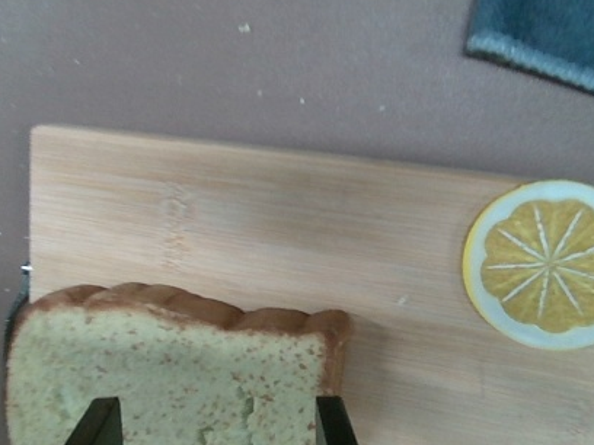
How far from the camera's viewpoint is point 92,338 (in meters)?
0.223

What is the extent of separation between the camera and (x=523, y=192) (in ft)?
0.637

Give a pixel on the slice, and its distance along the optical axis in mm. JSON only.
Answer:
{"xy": [172, 412], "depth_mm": 222}

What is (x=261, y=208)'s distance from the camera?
217 millimetres

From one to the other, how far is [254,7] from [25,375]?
0.589 feet

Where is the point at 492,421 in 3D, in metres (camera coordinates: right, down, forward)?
(0.072, 0.073, 0.214)

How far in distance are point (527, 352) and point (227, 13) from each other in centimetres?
16.8

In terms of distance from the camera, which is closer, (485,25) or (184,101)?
(485,25)

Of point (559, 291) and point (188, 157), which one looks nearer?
point (559, 291)

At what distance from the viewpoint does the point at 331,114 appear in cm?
21.7

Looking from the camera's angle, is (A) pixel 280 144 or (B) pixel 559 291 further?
(A) pixel 280 144

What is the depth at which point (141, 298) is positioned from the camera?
21.8cm

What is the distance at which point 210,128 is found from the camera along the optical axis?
0.748ft

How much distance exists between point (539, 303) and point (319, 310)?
0.254 feet

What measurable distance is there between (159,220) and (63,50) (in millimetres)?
86

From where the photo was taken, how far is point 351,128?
0.216m

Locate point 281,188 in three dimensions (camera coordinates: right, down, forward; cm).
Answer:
(-0.6, -1.3, 21.3)

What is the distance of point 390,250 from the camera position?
0.210m
